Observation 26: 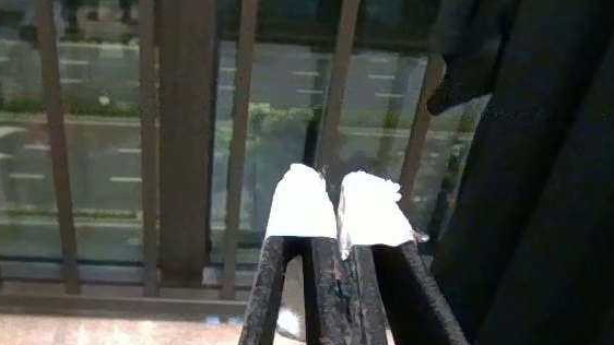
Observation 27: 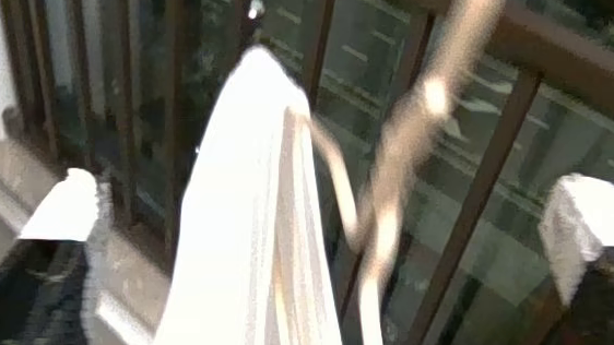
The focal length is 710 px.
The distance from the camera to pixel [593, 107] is 0.66 metres.
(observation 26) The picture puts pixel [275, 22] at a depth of 0.92 metres.
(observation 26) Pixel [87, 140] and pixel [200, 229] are 0.22 metres apart.
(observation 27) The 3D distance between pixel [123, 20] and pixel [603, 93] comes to 0.77 metres.
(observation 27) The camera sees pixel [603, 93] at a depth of 0.63 metres.
